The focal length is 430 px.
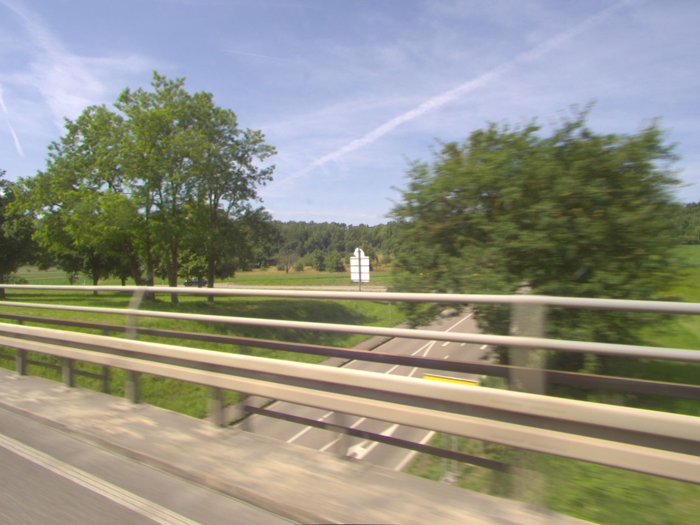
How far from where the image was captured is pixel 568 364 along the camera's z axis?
16.4 metres

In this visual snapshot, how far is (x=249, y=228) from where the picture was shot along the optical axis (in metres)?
35.2

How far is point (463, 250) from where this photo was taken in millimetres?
13196

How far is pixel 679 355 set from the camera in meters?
15.3

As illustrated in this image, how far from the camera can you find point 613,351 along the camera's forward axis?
14.9m

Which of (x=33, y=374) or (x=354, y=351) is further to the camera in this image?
(x=354, y=351)

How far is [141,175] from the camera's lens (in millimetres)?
30056

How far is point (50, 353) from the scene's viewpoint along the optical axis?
522 cm

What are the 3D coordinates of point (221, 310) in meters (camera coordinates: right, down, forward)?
(-9.70, 3.48, 32.15)

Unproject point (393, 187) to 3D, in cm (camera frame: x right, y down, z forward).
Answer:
(137, -226, 1347)

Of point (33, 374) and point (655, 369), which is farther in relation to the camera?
point (33, 374)

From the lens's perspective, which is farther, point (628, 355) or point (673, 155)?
point (628, 355)

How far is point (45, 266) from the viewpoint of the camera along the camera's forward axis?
48169 millimetres

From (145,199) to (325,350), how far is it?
49.1 ft

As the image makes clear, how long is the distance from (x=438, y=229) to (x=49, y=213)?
96.9 ft

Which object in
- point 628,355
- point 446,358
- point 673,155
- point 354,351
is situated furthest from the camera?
point 354,351

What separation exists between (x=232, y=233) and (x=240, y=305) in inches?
230

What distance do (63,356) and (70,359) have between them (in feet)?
0.65

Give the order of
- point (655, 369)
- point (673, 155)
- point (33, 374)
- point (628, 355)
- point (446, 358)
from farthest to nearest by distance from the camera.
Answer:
point (446, 358) > point (33, 374) > point (628, 355) > point (655, 369) > point (673, 155)

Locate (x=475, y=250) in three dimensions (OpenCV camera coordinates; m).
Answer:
(3.23, -0.29, 11.10)

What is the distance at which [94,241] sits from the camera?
28970mm

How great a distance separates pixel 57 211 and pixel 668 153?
34.4 m

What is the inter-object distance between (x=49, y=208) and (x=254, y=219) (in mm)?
13964
